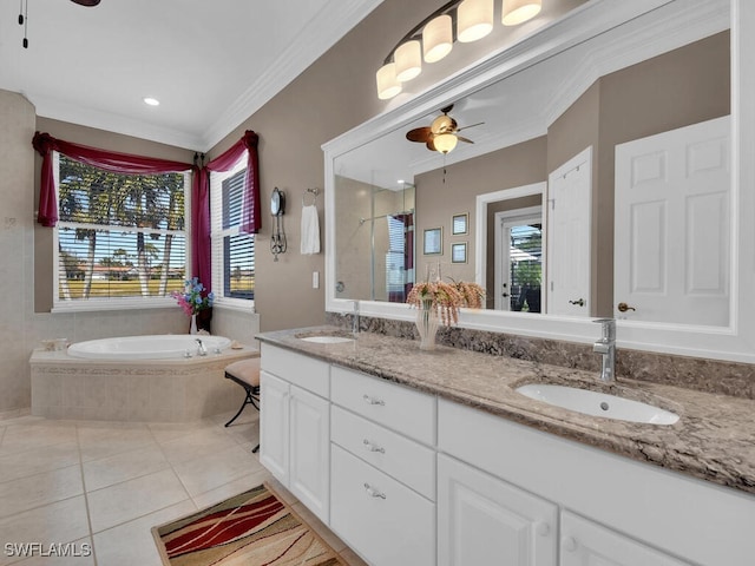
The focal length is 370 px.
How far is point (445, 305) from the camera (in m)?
1.646
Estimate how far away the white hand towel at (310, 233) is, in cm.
263.7
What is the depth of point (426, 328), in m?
1.662
